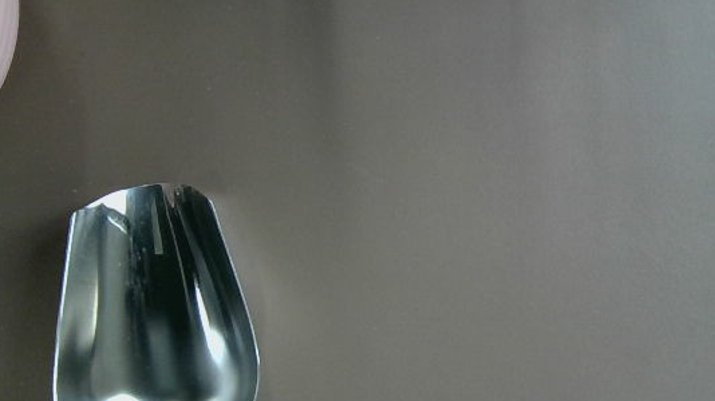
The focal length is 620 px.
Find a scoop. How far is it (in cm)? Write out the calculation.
Pixel: (155, 370)
Opposite edges: (55, 366), (257, 366)
Apparent size = 257 − 55 = 202 px
Real size ≈ 9.5 cm
Depth = focal length × real size / apparent size = 620 × 9.5 / 202 = 29.2 cm
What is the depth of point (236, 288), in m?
0.315
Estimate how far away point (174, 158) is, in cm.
33.6
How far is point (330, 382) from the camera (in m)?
0.351
